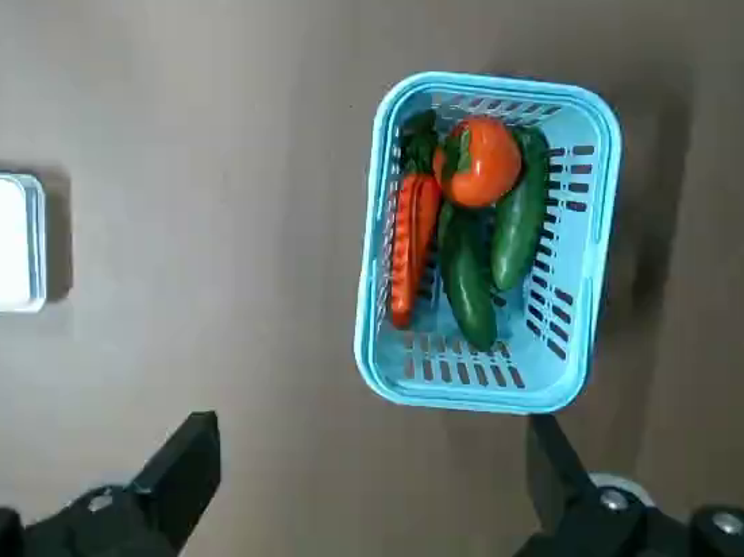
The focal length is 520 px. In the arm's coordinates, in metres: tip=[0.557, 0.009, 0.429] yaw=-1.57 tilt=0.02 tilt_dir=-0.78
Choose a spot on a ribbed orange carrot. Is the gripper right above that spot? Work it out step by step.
Ribbed orange carrot: at (407, 248)
Spot straight below the gripper: (392, 250)
Error right in the image ≈ 0.014 m
Error up in the image ≈ 0.002 m
Image right, in the arm's axes = (cos(yaw), sin(yaw)) = (cos(-1.57), sin(-1.57)) = (0.001, -1.000)
Image up, in the arm's axes = (-sin(yaw), cos(yaw)) = (1.000, 0.001)
Move = error right * image right + error up * image up = 0.014 * (0.001, -1.000) + 0.002 * (1.000, 0.001) = (0.002, -0.014) m
Goal = tip + move = (0.557, 0.009) + (0.002, -0.014) = (0.559, -0.005) m
Distance to move = sqrt(0.002^2 + (-0.014)^2) = 0.014 m
Lined up (within 0.02 m)? 0.014 < 0.02, so yes
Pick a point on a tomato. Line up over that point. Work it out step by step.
Tomato: at (478, 162)
Spot straight below the gripper: (392, 250)
Error right in the image ≈ 0.081 m
Error up in the image ≈ 0.088 m
Image right, in the arm's axes = (cos(yaw), sin(yaw)) = (cos(-1.57), sin(-1.57)) = (0.001, -1.000)
Image up, in the arm's axes = (-sin(yaw), cos(yaw)) = (1.000, 0.001)
Move = error right * image right + error up * image up = 0.081 * (0.001, -1.000) + 0.088 * (1.000, 0.001) = (0.088, -0.081) m
Goal = tip + move = (0.557, 0.009) + (0.088, -0.081) = (0.645, -0.072) m
Distance to move = sqrt(0.088^2 + (-0.081)^2) = 0.120 m
Lined up already (within 0.02 m)? 0.120 >= 0.02, so no
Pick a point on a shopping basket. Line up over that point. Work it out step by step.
Shopping basket: at (585, 301)
Spot straight below the gripper: (392, 250)
Error right in the image ≈ 0.164 m
Error up in the image ≈ -0.032 m
Image right, in the arm's axes = (cos(yaw), sin(yaw)) = (cos(-1.57), sin(-1.57)) = (0.001, -1.000)
Image up, in the arm's axes = (-sin(yaw), cos(yaw)) = (1.000, 0.001)
Move = error right * image right + error up * image up = 0.164 * (0.001, -1.000) + (-0.032) * (1.000, 0.001) = (-0.032, -0.164) m
Goal = tip + move = (0.557, 0.009) + (-0.032, -0.164) = (0.525, -0.155) m
Distance to move = sqrt((-0.032)^2 + (-0.164)^2) = 0.167 m
Lined up already (within 0.02 m)? 0.167 >= 0.02, so no
